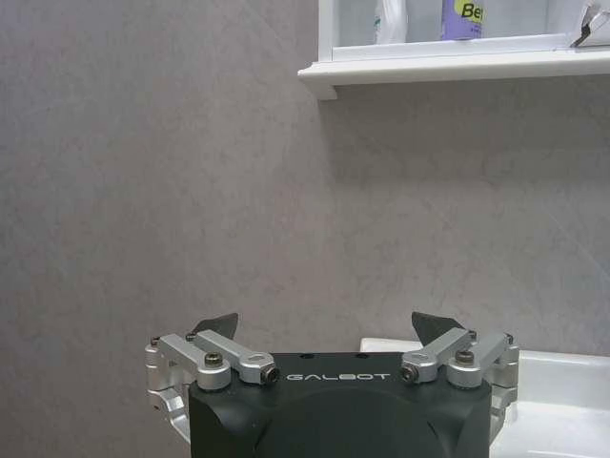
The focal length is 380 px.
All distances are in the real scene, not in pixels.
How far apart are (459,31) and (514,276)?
1.119 feet

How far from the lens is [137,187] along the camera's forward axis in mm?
610

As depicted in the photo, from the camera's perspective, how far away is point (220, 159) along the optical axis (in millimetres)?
595

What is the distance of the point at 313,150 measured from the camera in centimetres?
56.8

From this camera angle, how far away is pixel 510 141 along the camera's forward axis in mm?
514

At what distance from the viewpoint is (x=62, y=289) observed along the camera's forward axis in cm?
65.5

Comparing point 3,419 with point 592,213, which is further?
point 3,419

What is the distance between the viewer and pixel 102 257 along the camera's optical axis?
2.087ft

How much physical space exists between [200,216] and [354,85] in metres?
0.315

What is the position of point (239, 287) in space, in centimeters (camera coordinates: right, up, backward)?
(-11.1, -9.0, -62.3)

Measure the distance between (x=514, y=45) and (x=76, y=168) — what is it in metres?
0.663

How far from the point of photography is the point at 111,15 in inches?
22.40

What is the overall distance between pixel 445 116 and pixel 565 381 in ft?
1.331

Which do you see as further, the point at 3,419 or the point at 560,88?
the point at 3,419

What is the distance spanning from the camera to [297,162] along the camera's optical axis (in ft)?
1.887

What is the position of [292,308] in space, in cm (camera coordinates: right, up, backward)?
(-2.3, -12.3, -61.0)

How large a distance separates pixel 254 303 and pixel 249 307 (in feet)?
0.041

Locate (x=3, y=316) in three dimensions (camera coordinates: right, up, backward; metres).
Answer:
(-0.560, -0.153, -0.683)

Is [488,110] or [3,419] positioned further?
[3,419]

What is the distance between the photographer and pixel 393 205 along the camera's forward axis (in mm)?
557

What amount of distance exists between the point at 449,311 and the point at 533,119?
11.60 inches
